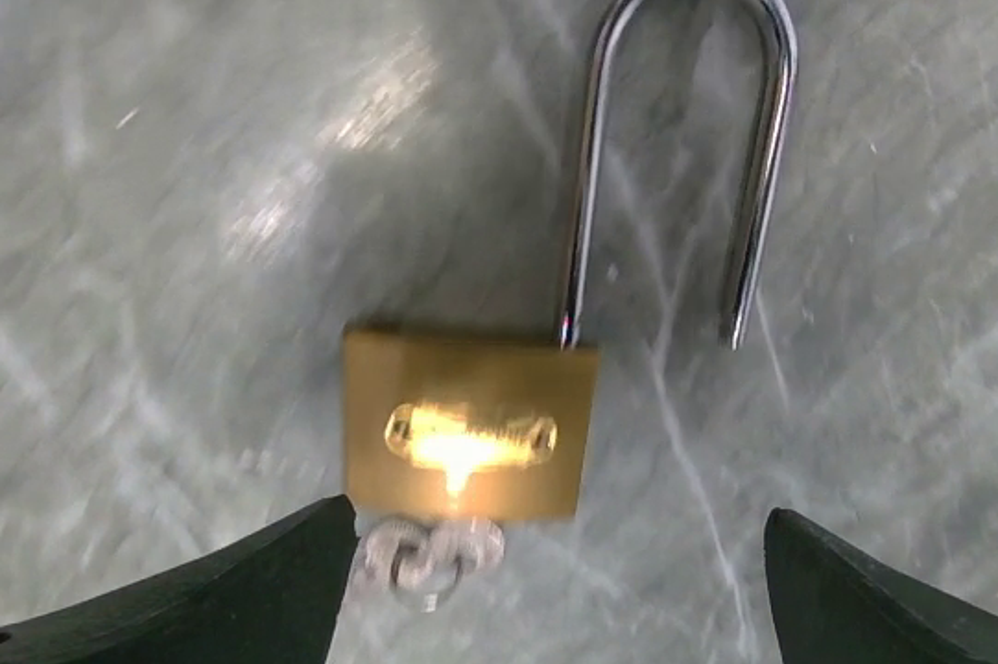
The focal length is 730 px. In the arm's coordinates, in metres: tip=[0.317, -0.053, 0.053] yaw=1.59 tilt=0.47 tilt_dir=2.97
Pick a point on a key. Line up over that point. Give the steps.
Key: at (430, 557)
Going straight down, the gripper lands at: (553, 467)
Error right in the image ≈ -0.034 m
Error up in the image ≈ -0.034 m
Image right, in the arm's axes = (cos(yaw), sin(yaw)) = (cos(1.59), sin(1.59)) = (-0.019, 1.000)
Image up, in the arm's axes = (-sin(yaw), cos(yaw)) = (-1.000, -0.019)
Move = error right · image right + error up · image up = -0.034 · (-0.019, 1.000) + (-0.034) · (-1.000, -0.019) = (0.035, -0.033) m
Target = tip + move = (0.317, -0.053) + (0.035, -0.033) = (0.352, -0.086) m
Distance to move = √(0.035² + (-0.033)²) = 0.048 m
Lined up before the move (within 0.02 m)? 0.048 ≥ 0.02, so no
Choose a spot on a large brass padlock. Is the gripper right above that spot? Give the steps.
Large brass padlock: at (471, 425)
Going straight down, the gripper lands at: (553, 467)
Error right in the image ≈ -0.019 m
Error up in the image ≈ 0.012 m
Image right, in the arm's axes = (cos(yaw), sin(yaw)) = (cos(1.59), sin(1.59)) = (-0.019, 1.000)
Image up, in the arm's axes = (-sin(yaw), cos(yaw)) = (-1.000, -0.019)
Move = error right · image right + error up · image up = -0.019 · (-0.019, 1.000) + 0.012 · (-1.000, -0.019) = (-0.012, -0.019) m
Target = tip + move = (0.317, -0.053) + (-0.012, -0.019) = (0.305, -0.072) m
Distance to move = √((-0.012)² + (-0.019)²) = 0.022 m
Lined up (within 0.02 m)? 0.022 ≥ 0.02, so no
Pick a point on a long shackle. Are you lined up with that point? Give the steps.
Long shackle: at (589, 159)
Going straight down, the gripper lands at: (553, 467)
Error right in the image ≈ 0.009 m
Error up in the image ≈ 0.068 m
Image right, in the arm's axes = (cos(yaw), sin(yaw)) = (cos(1.59), sin(1.59)) = (-0.019, 1.000)
Image up, in the arm's axes = (-sin(yaw), cos(yaw)) = (-1.000, -0.019)
Move = error right · image right + error up · image up = 0.009 · (-0.019, 1.000) + 0.068 · (-1.000, -0.019) = (-0.068, 0.008) m
Target = tip + move = (0.317, -0.053) + (-0.068, 0.008) = (0.249, -0.045) m
Distance to move = √((-0.068)² + 0.008²) = 0.068 m
Lined up (within 0.02 m)? 0.068 ≥ 0.02, so no
